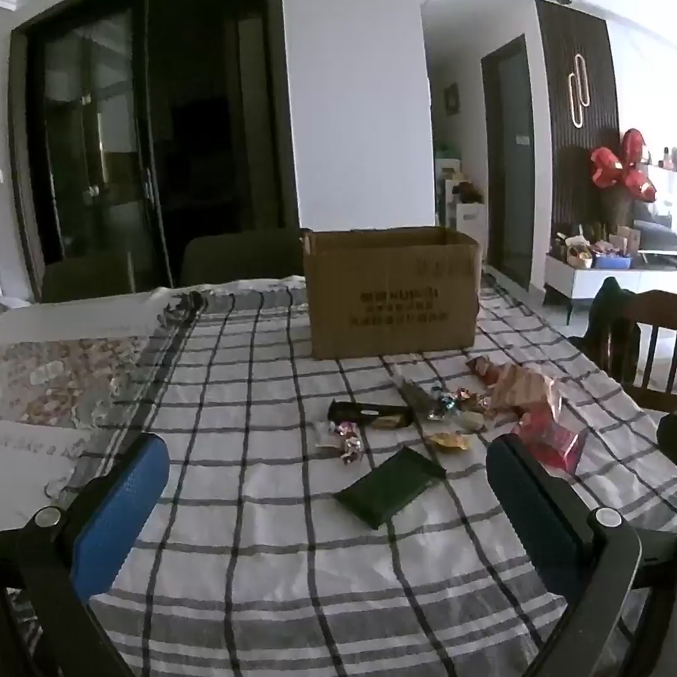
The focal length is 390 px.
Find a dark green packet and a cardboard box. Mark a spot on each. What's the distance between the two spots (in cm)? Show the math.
Dark green packet: at (392, 485), depth ≈ 29.9 cm
Cardboard box: at (382, 289), depth ≈ 48.3 cm
Gap in the image plane ≈ 17.9 cm
Depth gap = 48.3 − 29.9 = 18.4 cm
Straight-line distance = √(gap in the image plane² + depth gap²) = √(17.9² + 18.4²) = 25.7 cm
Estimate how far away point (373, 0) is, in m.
1.206
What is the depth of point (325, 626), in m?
0.192
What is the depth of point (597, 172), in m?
2.038
